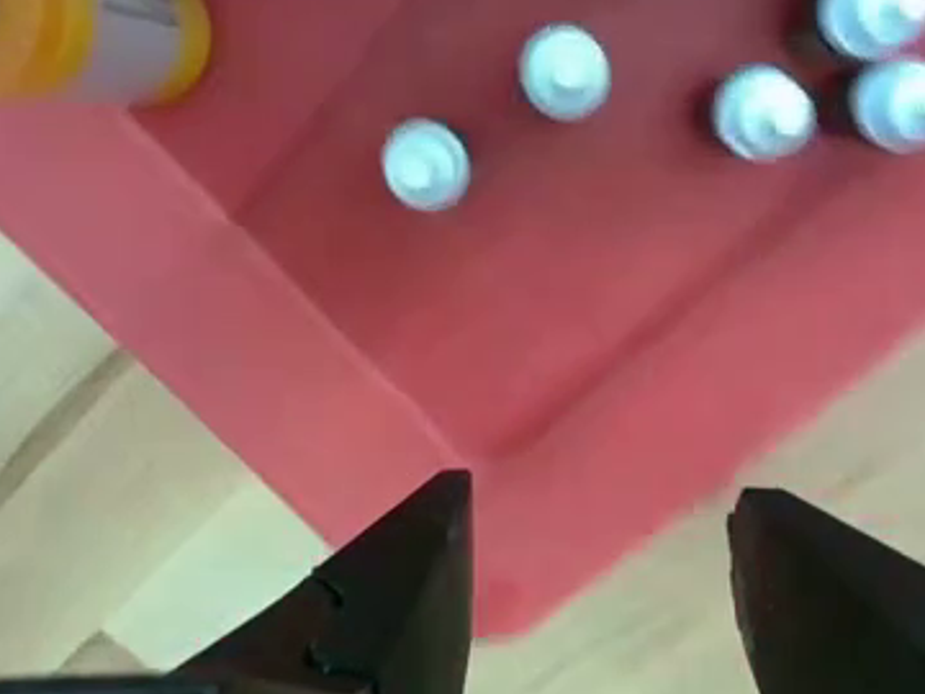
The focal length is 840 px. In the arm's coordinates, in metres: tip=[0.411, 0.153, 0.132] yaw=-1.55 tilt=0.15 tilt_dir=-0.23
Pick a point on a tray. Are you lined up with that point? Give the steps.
Tray: at (556, 386)
Spot straight below the gripper: (559, 352)
Gap right in the image: about 0.000 m
Gap up in the image: about -0.009 m
Image right, in the arm's axes = (cos(yaw), sin(yaw)) = (cos(-1.55), sin(-1.55)) = (0.021, -1.000)
Image up, in the arm's axes = (-sin(yaw), cos(yaw)) = (1.000, 0.021)
Move = gap right * image right + gap up * image up = 0.000 * (0.021, -1.000) + (-0.009) * (1.000, 0.021) = (-0.009, 0.000) m
Goal = tip + move = (0.411, 0.153) + (-0.009, 0.000) = (0.402, 0.153) m
Distance to move = sqrt((-0.009)^2 + 0.000^2) = 0.009 m
Lined up (within 0.02 m)? 0.009 < 0.02, so yes
